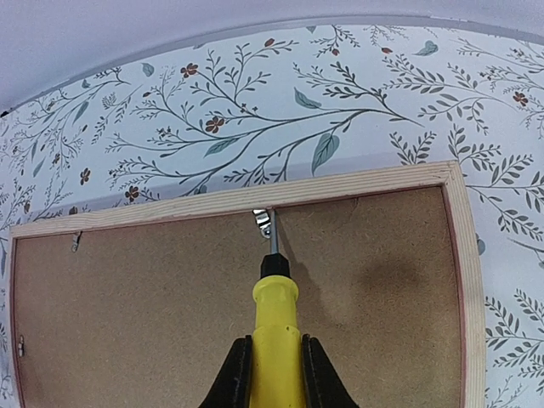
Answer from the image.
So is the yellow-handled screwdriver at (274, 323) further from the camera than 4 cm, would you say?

yes

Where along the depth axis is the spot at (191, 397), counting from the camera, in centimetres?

15.6 cm

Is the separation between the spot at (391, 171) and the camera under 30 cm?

yes

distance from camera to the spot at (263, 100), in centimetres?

21.8 cm

